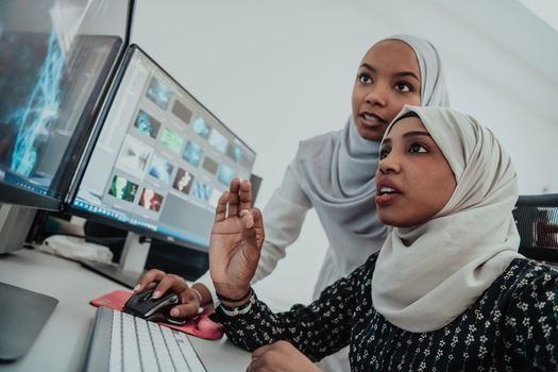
Relative to the camera, the computer monitor at <157, 164> sits at a depth of 1.27 m.
The actual length of the gray hijab at <359, 158> is close to 0.46 m.
Relative to the camera, the computer mouse at <153, 307> sits at a depth of 0.92 m.
Along its longest axis, the cream colored hijab at <451, 232> measures 0.34 m.
